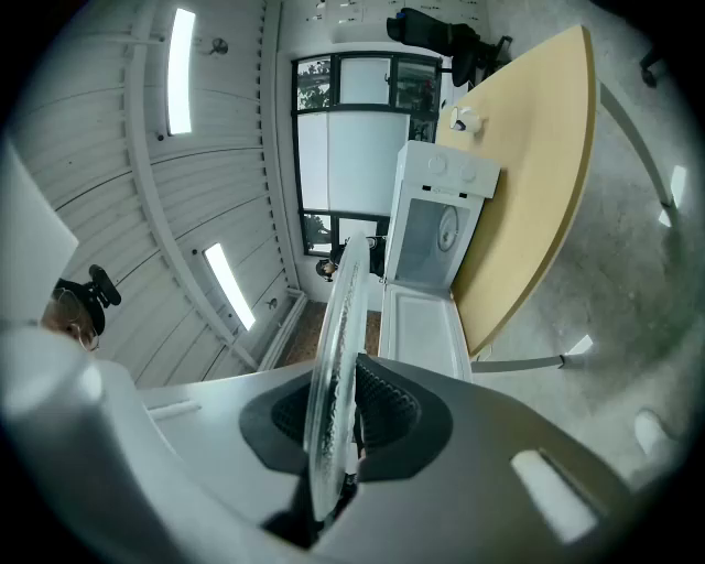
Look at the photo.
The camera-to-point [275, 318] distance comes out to 3.09 m.
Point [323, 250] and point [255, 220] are 1.44 m apart.
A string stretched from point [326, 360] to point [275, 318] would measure 3.46 m.
